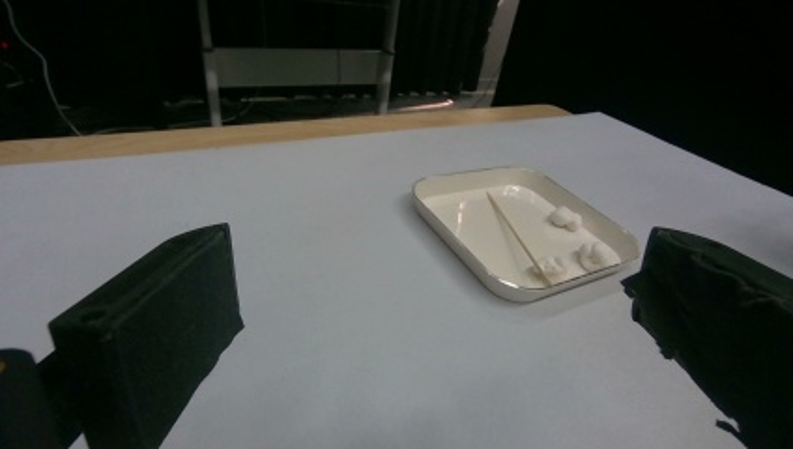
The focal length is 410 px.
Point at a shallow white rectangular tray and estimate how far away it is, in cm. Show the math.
Position in the image: (459, 210)
Opposite edges: (434, 175), (588, 280)
Span in the image = sqrt((588 - 434)^2 + (280 - 175)^2) = 186 px
Real span ≈ 15.7 cm
Depth = focal length * real span / span in the image = 410 * 15.7 / 186 = 34.6 cm
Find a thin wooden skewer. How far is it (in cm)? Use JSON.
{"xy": [496, 208], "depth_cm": 37.2}
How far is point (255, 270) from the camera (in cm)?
26.9
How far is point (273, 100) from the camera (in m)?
2.118
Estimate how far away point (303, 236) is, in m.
0.304
